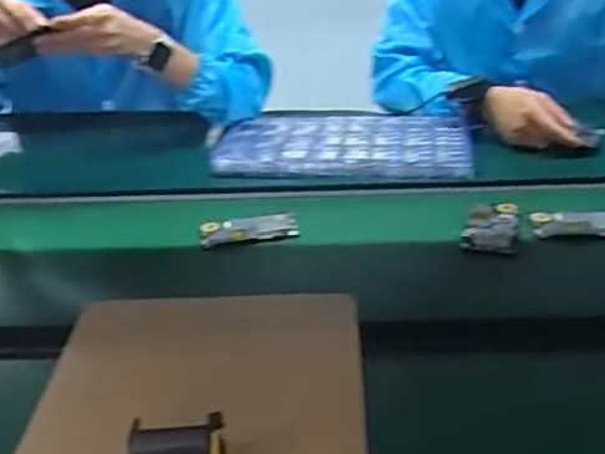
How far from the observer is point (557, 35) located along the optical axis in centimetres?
125.6

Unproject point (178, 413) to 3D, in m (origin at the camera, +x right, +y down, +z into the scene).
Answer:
(-0.105, 0.158, 0.598)

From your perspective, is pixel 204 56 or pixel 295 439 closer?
pixel 295 439

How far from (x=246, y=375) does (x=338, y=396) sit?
8.2 centimetres

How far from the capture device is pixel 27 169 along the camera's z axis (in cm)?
132.8

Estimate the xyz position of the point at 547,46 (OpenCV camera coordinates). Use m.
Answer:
(0.441, -0.324, 1.270)

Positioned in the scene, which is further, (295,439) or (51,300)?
(51,300)

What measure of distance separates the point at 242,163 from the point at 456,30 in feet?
1.715

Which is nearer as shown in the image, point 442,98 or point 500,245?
point 500,245

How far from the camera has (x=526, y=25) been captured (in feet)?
4.129

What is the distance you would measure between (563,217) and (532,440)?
17.11 inches

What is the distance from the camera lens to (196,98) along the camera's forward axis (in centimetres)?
115.3

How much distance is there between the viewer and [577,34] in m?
1.263

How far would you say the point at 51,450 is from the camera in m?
0.584

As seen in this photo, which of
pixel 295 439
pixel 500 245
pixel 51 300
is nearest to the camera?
pixel 295 439

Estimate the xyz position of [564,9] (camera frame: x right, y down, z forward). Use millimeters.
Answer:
(456, -378, 1227)

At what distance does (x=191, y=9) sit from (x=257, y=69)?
0.491 ft

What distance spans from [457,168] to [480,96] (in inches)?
6.93

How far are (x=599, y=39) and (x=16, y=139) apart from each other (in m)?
1.082

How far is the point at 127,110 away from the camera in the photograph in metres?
1.315

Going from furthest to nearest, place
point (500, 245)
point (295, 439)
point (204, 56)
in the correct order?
point (204, 56) > point (500, 245) > point (295, 439)

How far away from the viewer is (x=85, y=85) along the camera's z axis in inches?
50.71

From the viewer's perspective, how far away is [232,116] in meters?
1.211
